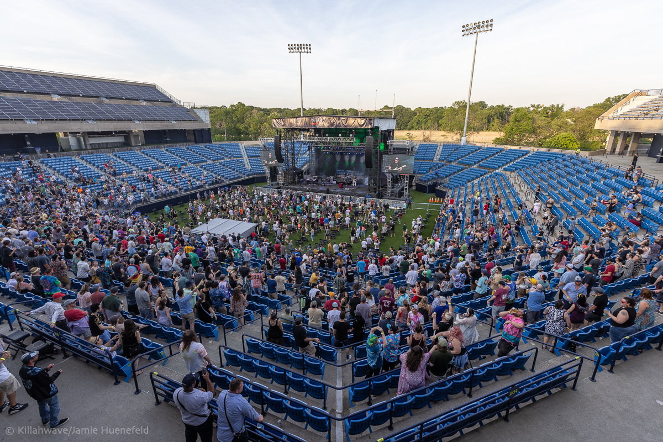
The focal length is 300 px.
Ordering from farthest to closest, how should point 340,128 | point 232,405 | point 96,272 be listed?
point 340,128
point 96,272
point 232,405

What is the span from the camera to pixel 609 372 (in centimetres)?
569

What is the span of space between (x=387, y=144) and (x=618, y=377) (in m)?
25.9

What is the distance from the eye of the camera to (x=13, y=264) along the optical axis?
977 cm

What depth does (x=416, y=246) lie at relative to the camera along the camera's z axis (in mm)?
13062

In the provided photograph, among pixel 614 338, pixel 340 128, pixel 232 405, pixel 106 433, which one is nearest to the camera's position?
pixel 232 405

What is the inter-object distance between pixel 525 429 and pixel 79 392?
7474mm

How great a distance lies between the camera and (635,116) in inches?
1043

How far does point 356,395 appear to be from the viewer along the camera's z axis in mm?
5215

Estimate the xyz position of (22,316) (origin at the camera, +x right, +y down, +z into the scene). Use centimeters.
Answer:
(-695, 214, 685)

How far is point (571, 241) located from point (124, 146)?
44974 millimetres

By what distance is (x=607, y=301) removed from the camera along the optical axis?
656 cm

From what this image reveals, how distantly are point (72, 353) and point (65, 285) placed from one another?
363 cm

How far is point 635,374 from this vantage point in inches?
221

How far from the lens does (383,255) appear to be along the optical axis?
589 inches

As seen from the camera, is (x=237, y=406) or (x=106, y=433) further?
(x=106, y=433)

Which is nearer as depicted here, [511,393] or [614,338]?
[511,393]

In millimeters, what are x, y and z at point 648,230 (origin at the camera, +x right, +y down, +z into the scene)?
(12660, 386, 12164)

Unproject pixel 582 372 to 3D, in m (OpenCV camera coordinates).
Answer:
(4.71, 2.85, 5.73)

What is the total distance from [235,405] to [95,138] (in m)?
42.7

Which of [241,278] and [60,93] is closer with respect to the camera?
[241,278]

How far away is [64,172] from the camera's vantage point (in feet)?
88.6

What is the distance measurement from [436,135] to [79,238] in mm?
77242
